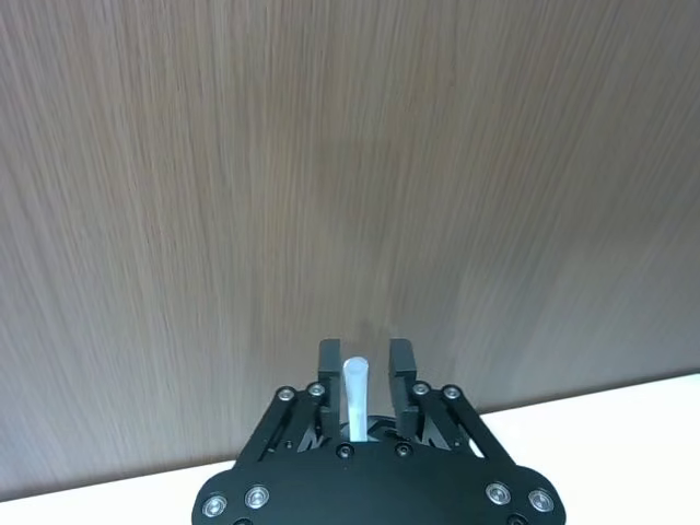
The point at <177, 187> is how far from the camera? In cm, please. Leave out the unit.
21.8
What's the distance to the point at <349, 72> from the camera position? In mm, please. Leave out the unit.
210
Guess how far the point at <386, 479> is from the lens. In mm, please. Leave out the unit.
117
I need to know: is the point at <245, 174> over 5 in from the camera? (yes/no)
yes
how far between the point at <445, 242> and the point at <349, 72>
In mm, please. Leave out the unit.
128
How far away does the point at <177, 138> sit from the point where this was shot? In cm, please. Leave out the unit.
20.5
